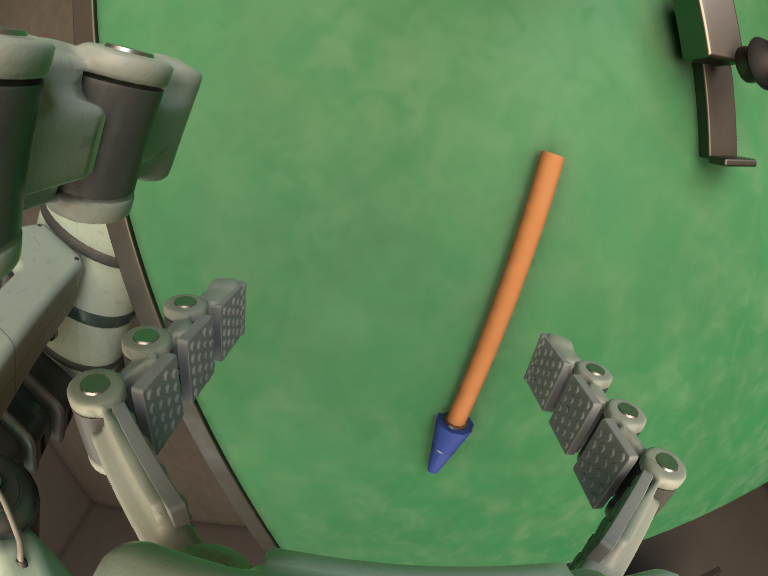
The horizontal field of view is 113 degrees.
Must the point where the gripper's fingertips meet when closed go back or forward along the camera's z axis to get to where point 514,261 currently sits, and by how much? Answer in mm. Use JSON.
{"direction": "forward", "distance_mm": 90}

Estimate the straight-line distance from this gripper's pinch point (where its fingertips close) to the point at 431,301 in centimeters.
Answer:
12.1

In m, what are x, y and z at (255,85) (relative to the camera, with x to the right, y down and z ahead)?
(-0.081, -0.128, 0.214)

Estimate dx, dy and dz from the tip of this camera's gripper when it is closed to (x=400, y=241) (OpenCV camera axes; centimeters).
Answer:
(0.7, -4.8, 10.2)

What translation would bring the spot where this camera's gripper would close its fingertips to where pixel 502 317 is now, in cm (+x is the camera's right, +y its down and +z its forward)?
(7.5, 0.2, 10.3)

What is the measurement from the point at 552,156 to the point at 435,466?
25.6 cm

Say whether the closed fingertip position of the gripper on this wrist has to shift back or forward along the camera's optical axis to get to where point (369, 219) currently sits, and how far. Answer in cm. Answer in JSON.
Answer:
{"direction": "forward", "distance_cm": 9.7}

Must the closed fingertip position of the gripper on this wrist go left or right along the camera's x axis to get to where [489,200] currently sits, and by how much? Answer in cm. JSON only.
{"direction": "right", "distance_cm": 6.3}

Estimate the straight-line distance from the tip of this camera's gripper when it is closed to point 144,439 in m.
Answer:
0.101

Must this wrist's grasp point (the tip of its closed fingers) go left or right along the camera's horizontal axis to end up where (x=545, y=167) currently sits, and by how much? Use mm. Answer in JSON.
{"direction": "right", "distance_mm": 94}

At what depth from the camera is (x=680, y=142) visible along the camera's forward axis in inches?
8.40

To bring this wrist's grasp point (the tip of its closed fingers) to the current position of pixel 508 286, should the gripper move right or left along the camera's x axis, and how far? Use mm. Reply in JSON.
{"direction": "right", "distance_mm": 77}

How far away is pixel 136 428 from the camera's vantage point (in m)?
0.064

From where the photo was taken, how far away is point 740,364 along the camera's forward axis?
0.283m

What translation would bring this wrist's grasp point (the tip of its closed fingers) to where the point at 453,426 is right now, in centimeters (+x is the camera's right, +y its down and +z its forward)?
(5.0, 8.9, 13.7)

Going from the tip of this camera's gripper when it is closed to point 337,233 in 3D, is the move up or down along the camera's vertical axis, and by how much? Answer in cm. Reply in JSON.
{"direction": "up", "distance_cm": 5.3}

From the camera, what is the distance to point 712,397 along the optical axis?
0.978 ft

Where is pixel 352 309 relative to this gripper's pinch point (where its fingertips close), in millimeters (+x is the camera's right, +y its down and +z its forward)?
(-25, -3, 121)
